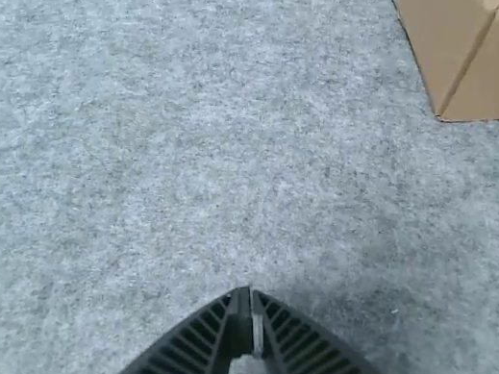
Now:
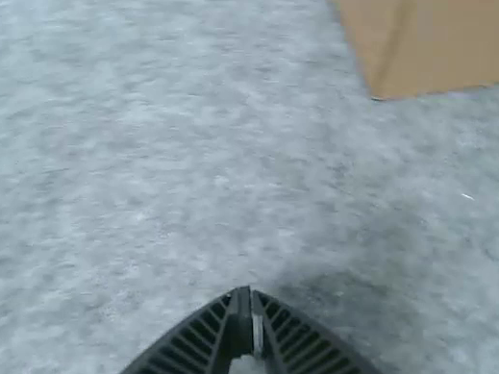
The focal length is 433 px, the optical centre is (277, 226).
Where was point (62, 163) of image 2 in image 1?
[128, 154]
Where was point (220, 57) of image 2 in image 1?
[287, 65]
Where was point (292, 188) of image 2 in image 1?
[351, 201]
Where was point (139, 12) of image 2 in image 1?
[212, 15]
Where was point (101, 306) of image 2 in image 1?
[156, 297]
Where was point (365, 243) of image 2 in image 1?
[422, 263]
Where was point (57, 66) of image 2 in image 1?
[130, 60]
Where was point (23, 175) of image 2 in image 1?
[90, 162]
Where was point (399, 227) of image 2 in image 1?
[458, 250]
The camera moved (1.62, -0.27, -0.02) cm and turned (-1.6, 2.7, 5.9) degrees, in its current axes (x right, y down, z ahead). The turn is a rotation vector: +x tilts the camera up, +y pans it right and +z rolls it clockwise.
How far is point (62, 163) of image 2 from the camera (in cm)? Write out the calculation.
Same point in image 1: (128, 154)
Lens distortion: small
With the camera's turn undone = (128, 154) rotated by (1.6, -2.7, -5.9) degrees = (97, 157)
Shift in x = 97 - 62 = 35 px
Pixels from centre = 97 - 277 = -180 px
Depth = (focal length · move right - pixels from centre · move ahead) / shift = (433 · 1.62 - (-180) · (-0.02)) / 35 = (701.46 - 3.6) / 35 = 697.86 / 35 = 19.9 cm
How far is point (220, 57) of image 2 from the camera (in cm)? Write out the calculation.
Same point in image 1: (287, 65)
Lens distortion: small
With the camera's turn undone = (287, 65) rotated by (1.6, -2.7, -5.9) degrees = (249, 52)
Shift in x = 249 - 220 = 29 px
Pixels from centre = 249 - 277 = -28 px
Depth = (focal length · move right - pixels from centre · move ahead) / shift = (433 · 1.62 - (-28) · (-0.02)) / 29 = (701.46 - 0.56) / 29 = 700.9 / 29 = 24.2 cm
